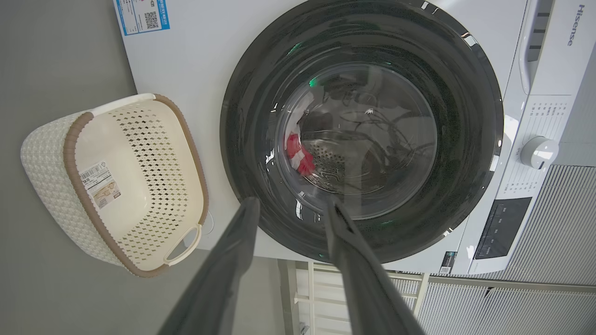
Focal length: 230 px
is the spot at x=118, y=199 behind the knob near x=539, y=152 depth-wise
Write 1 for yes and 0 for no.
1
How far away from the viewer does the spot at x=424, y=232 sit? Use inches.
15.8 inches
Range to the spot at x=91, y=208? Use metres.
0.287 metres
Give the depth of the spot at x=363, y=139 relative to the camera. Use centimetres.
46.6 centimetres
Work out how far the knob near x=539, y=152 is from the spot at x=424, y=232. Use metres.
0.225 metres
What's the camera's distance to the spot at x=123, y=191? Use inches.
18.1 inches
